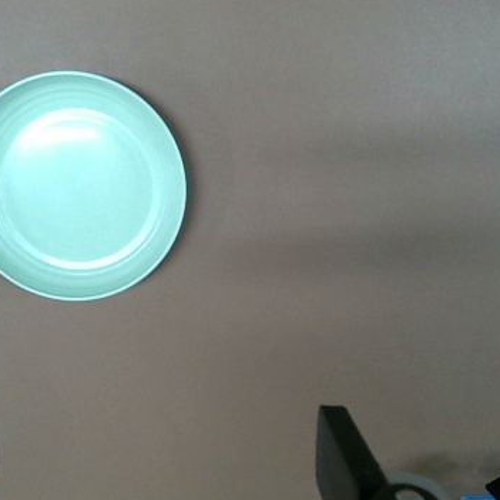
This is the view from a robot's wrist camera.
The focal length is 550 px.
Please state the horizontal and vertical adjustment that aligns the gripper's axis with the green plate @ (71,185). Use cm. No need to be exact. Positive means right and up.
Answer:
(-10, 7)
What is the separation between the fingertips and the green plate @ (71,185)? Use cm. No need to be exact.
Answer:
36
